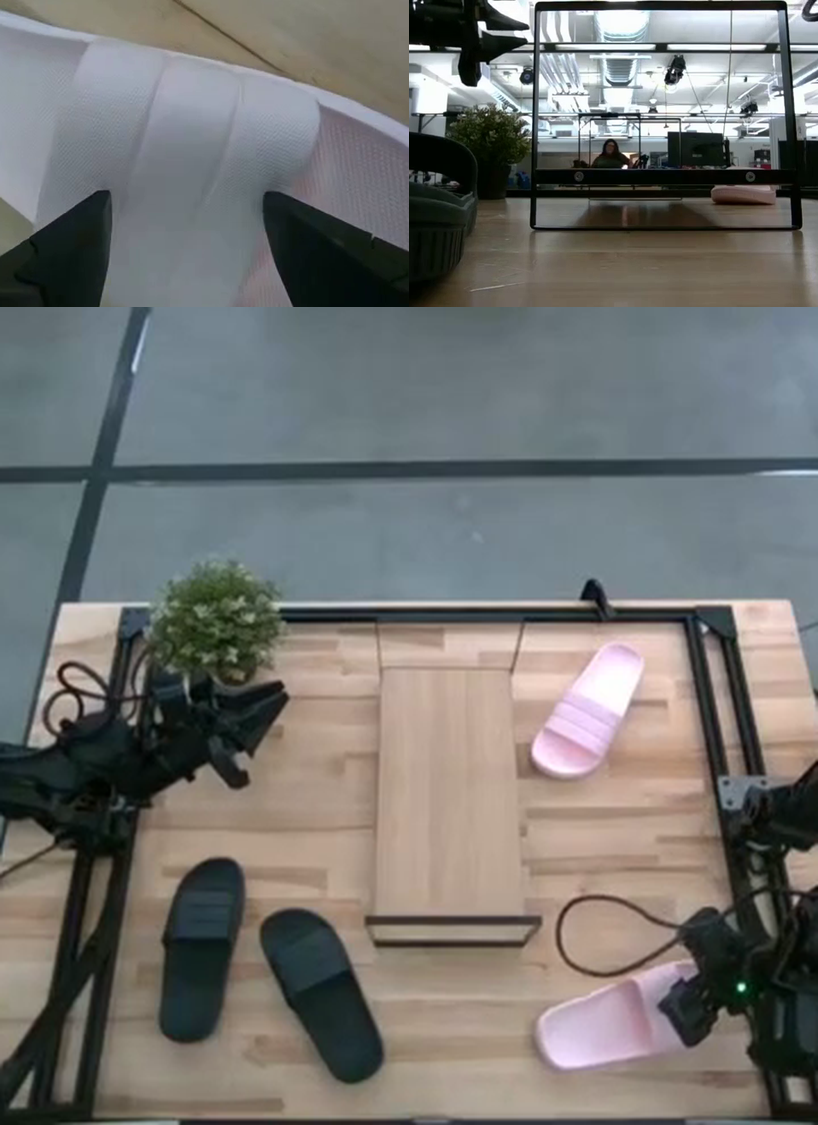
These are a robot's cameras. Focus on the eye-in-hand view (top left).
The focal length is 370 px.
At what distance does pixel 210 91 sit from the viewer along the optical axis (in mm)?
117

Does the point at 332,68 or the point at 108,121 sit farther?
the point at 332,68

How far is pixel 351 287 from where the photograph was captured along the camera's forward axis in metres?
0.071

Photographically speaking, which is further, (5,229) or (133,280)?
(5,229)

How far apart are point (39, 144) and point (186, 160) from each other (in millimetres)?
91

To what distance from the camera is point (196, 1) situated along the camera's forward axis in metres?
0.148

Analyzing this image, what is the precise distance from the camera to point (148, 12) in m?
0.154

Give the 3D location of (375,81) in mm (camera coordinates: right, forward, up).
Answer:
(61, 138, 26)

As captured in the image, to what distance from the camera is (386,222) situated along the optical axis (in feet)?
0.444

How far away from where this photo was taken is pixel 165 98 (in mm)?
115

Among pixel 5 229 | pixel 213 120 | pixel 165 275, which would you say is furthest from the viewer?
pixel 5 229

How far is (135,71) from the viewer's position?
11.8 centimetres

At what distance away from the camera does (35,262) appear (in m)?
0.063

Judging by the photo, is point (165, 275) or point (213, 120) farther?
point (165, 275)

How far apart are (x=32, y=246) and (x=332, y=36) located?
0.121 meters

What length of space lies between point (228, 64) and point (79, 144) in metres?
0.065

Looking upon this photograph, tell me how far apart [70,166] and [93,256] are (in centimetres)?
4.9

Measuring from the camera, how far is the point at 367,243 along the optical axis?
76mm

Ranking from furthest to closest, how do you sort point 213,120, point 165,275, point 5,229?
1. point 5,229
2. point 165,275
3. point 213,120

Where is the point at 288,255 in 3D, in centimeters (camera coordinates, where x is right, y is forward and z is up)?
(2.1, 9.6, -2.5)

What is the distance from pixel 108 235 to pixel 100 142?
0.118 ft

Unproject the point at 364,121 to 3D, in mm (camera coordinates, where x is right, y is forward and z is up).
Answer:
(53, 130, 11)
